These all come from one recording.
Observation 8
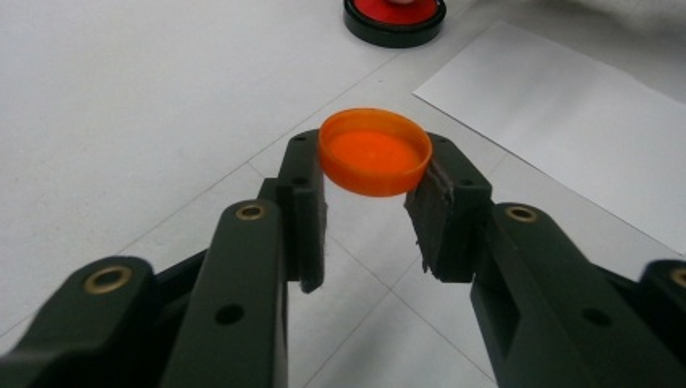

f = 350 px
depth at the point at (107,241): 0.149 m
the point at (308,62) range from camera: 0.218 m
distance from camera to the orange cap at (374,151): 0.102 m
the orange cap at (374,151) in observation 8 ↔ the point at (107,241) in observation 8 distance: 0.124 m
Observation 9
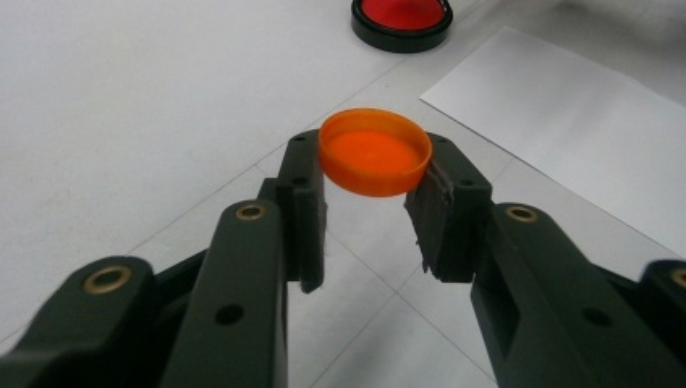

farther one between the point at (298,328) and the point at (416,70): the point at (416,70)
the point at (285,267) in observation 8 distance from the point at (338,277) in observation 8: 0.070 m
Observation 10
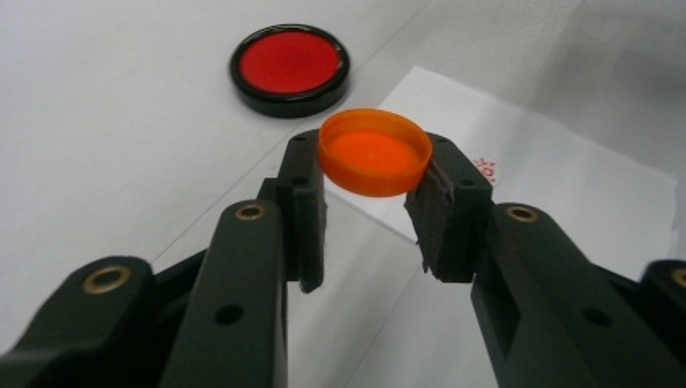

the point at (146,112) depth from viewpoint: 0.193 m
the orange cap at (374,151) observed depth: 0.078 m
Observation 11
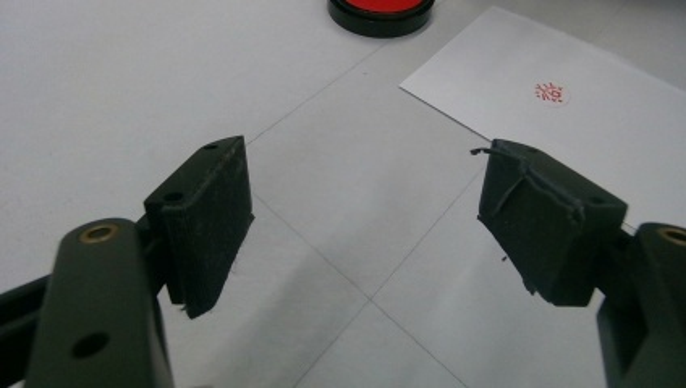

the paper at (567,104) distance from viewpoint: 0.190 m
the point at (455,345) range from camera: 0.127 m
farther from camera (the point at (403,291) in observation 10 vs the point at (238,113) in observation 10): the point at (238,113) in observation 10
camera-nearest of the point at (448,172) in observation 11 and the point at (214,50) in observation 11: the point at (448,172) in observation 11
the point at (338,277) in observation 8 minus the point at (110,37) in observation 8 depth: -0.078 m
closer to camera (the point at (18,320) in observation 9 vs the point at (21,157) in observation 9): the point at (18,320) in observation 9
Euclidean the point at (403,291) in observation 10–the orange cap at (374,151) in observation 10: 0.083 m
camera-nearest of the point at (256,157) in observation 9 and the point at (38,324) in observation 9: the point at (38,324) in observation 9
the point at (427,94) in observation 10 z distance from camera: 0.204 m
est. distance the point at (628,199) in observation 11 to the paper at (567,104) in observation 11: 0.060 m
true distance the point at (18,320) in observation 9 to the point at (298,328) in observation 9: 0.106 m
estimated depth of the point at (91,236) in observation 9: 0.152 m
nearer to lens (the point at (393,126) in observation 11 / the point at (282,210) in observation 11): the point at (282,210) in observation 11
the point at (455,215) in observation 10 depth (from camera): 0.065 m
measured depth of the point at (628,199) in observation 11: 0.160 m
